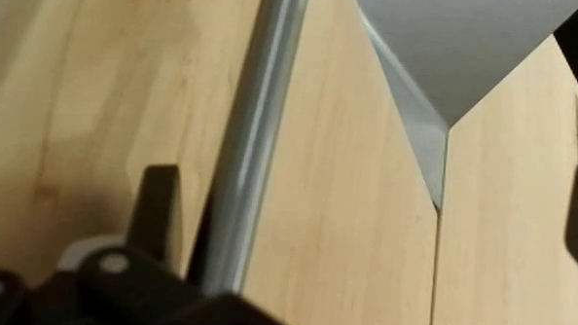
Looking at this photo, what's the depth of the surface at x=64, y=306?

112 mm

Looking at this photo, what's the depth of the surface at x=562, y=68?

886 mm

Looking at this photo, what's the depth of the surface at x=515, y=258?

619 mm

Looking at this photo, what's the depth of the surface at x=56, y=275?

118 mm

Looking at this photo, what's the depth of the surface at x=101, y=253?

115 mm

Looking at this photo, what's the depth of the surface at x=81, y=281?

110 mm

